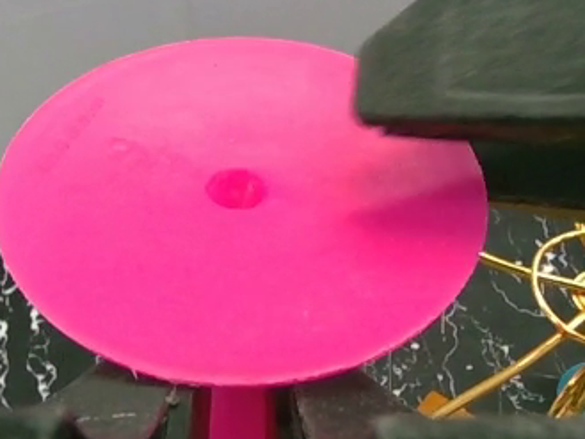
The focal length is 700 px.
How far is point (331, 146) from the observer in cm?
11.1

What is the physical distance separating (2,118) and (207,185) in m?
0.667

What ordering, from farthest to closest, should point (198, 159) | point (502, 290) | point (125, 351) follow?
point (502, 290) > point (198, 159) > point (125, 351)

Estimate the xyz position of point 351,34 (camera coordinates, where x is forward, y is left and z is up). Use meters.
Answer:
(0.730, -0.061, 0.194)

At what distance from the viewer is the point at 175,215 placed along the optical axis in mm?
98

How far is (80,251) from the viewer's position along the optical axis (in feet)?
0.303

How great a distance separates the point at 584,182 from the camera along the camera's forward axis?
120 mm

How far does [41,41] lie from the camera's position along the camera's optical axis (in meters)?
0.652

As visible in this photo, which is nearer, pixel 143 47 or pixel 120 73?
pixel 120 73

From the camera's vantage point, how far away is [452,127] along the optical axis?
88 millimetres

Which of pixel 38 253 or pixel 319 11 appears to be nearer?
pixel 38 253

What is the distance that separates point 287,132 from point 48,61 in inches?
24.40

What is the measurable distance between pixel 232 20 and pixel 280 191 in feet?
2.021

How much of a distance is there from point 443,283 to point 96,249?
0.152 ft

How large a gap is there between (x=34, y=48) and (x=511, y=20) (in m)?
0.646

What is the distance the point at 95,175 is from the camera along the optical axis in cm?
10.2

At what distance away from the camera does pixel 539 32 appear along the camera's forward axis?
8.6 centimetres

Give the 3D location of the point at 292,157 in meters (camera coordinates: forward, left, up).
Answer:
(0.108, 0.000, 0.010)

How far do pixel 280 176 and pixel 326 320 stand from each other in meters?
0.026

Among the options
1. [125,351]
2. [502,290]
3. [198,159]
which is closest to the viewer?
[125,351]

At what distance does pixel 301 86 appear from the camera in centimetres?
12.1

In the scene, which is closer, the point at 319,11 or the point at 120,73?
the point at 120,73

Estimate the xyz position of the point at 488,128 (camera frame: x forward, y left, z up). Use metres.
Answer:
(0.087, -0.024, 0.011)
